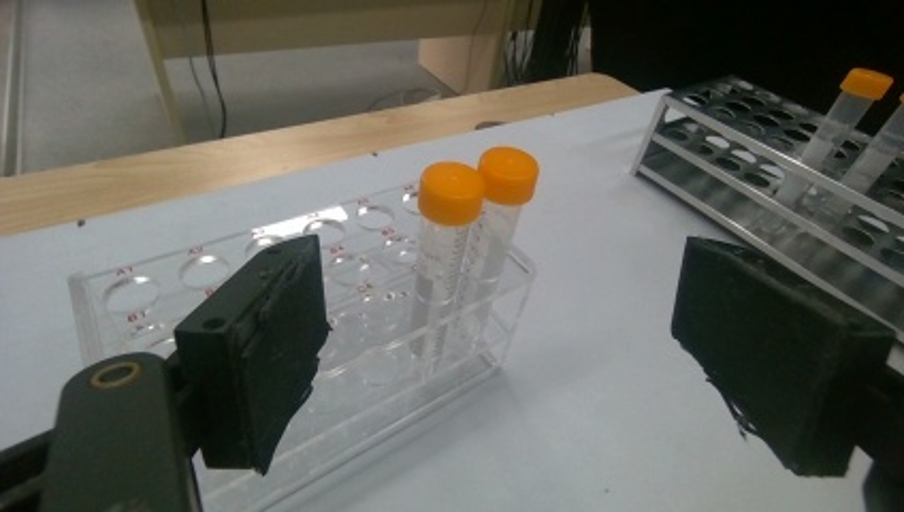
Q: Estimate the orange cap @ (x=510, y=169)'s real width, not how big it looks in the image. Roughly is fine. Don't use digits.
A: Two centimetres
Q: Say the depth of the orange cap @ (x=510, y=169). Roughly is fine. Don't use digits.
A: Fifteen centimetres
